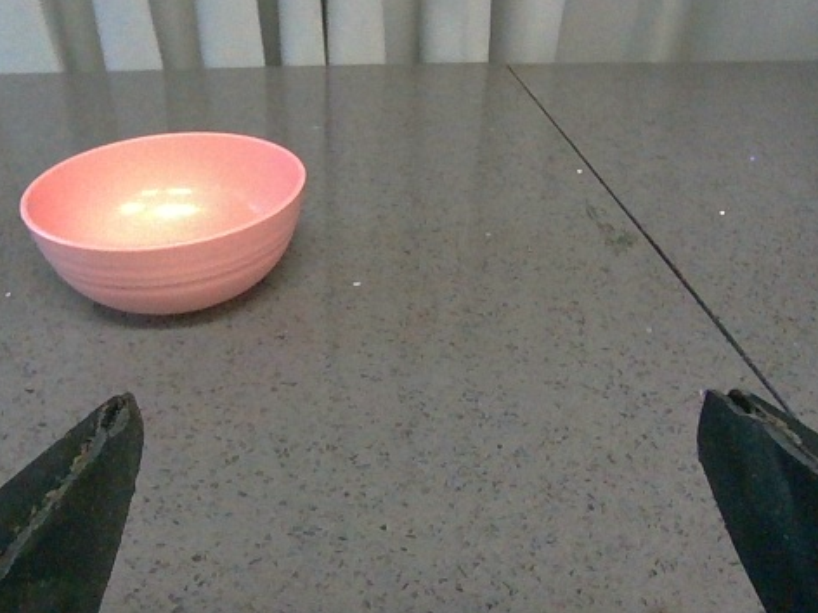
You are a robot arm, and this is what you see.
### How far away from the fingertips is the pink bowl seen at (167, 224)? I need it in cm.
Approximately 31.7 centimetres.

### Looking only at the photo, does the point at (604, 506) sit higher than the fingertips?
No.

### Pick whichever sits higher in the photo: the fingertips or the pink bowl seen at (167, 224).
The pink bowl seen at (167, 224).

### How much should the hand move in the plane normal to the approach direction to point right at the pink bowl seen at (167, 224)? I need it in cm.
Left: 11.0 centimetres; down: 11.3 centimetres.

